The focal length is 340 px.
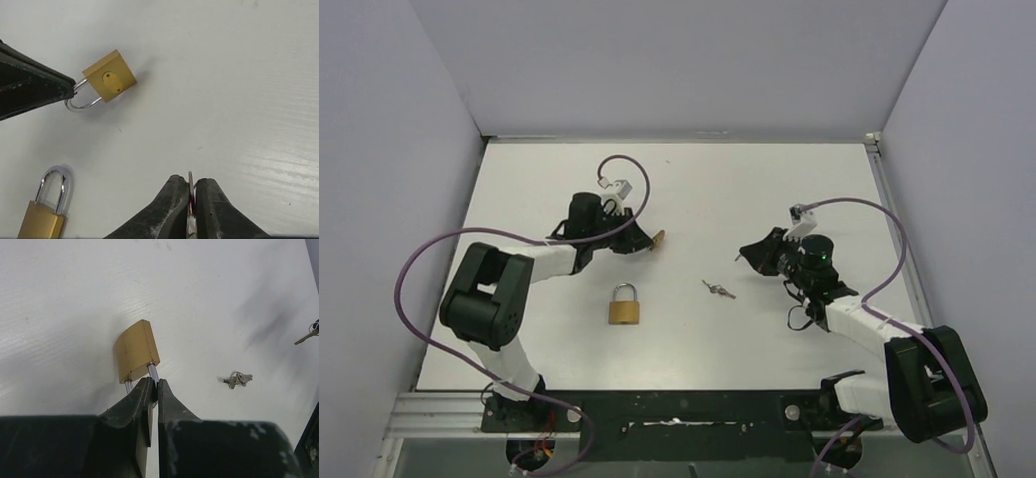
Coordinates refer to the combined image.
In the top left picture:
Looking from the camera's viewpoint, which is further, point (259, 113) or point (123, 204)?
point (123, 204)

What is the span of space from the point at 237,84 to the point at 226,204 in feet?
0.62

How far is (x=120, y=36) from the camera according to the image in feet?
1.35

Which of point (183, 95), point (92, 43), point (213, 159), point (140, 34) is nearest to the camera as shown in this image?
point (213, 159)

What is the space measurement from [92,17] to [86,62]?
6.9cm

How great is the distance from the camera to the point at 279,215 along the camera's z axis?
21.9 centimetres

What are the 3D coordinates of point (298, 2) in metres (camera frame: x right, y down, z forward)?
(0.111, -0.094, 0.262)

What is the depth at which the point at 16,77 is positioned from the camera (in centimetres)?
31.3

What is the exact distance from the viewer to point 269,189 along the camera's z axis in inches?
9.05

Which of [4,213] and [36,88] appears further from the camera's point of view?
[4,213]

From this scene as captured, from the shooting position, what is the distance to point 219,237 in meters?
0.08

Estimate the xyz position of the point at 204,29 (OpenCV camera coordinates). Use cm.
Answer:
(4.3, -8.5, 32.2)

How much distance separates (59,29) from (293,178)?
41.8 centimetres

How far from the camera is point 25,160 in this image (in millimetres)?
472

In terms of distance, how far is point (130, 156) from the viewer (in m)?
0.34

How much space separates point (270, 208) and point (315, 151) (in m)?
0.05

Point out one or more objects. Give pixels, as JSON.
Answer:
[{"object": "thin key", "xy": [190, 180]}]

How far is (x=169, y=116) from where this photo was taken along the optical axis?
0.32 m
